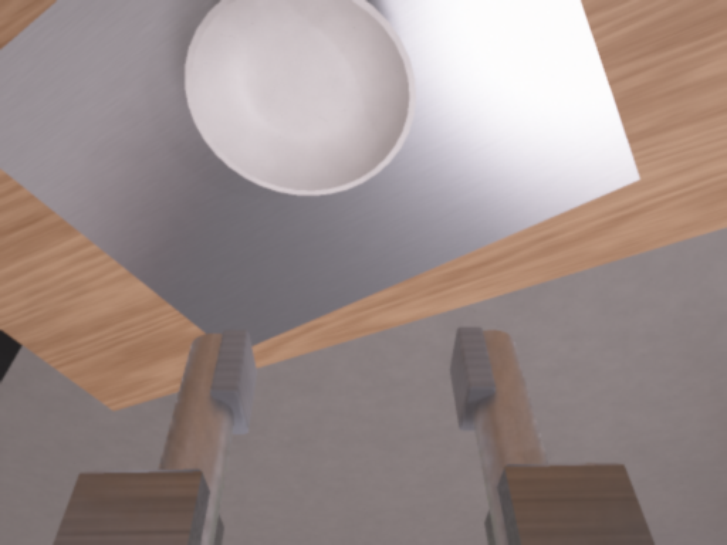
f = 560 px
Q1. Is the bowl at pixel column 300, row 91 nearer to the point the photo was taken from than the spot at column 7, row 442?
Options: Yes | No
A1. Yes

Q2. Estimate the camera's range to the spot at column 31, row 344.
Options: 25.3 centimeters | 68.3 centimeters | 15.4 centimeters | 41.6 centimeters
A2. 41.6 centimeters

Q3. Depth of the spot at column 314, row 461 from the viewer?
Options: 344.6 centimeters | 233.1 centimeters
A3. 233.1 centimeters

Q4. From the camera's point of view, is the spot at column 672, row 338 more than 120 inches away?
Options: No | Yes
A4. No

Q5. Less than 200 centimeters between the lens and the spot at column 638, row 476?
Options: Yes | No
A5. No

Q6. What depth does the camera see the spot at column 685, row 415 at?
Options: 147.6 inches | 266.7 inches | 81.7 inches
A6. 81.7 inches

